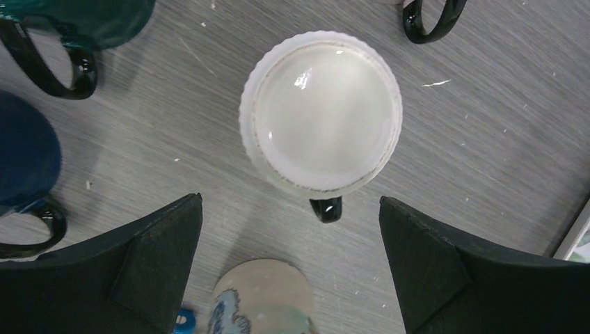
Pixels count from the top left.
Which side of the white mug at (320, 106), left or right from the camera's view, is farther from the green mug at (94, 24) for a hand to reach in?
Right

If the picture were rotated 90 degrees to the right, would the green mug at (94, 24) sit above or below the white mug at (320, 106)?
Above

